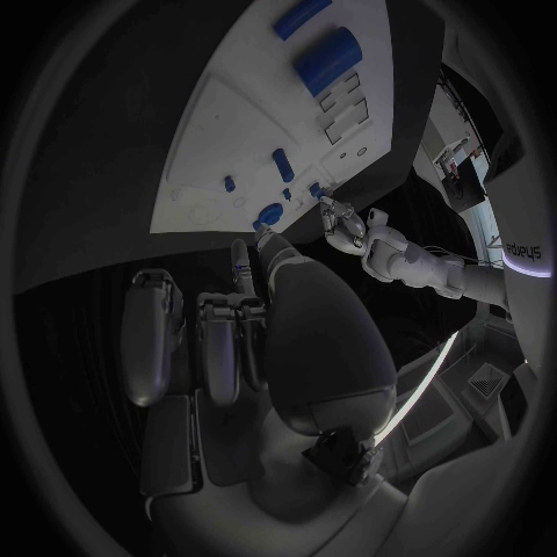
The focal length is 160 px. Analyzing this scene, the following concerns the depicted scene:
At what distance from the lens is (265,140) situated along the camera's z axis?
15.6 cm

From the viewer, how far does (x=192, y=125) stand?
0.331 feet

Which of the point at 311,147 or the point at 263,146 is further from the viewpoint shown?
the point at 311,147

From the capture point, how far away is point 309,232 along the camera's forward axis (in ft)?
2.156

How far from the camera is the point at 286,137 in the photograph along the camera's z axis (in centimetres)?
16.3

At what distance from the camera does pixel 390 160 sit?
0.328 meters

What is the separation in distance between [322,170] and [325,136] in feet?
0.249

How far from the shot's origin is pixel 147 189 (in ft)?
0.472

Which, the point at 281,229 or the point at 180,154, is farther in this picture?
the point at 281,229

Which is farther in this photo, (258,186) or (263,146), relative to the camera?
(258,186)

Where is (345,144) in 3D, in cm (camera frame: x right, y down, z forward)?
(12.2, -18.5, 21.6)

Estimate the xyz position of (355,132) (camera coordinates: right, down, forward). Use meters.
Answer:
(0.136, -0.195, 0.198)

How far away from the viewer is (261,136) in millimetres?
148

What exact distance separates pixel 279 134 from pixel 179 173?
119mm

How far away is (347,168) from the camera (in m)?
0.294

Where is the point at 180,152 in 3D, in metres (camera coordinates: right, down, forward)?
(-0.091, -0.097, 0.116)

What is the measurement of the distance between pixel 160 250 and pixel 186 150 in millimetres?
210

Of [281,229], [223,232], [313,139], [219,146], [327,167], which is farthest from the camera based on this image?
[281,229]

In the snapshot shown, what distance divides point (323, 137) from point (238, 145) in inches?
5.39

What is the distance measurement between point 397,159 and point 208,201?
52.6 cm

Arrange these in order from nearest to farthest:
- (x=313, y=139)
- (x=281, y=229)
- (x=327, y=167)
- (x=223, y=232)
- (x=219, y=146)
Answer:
(x=219, y=146) → (x=313, y=139) → (x=327, y=167) → (x=223, y=232) → (x=281, y=229)

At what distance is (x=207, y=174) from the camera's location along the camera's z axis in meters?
0.159

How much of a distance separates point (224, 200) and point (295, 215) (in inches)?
9.29
